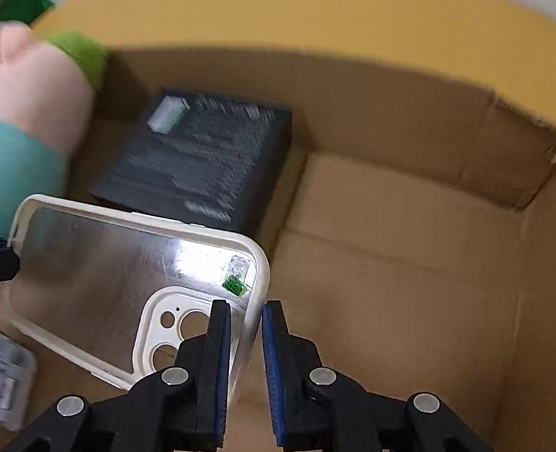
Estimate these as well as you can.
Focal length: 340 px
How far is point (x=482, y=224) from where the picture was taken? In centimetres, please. 20.8 centimeters
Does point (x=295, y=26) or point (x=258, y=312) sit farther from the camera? Point (x=295, y=26)
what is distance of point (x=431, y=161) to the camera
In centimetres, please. 21.1 centimeters
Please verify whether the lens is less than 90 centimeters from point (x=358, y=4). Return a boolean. True
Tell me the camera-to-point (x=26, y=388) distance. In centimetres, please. 16.6 centimeters
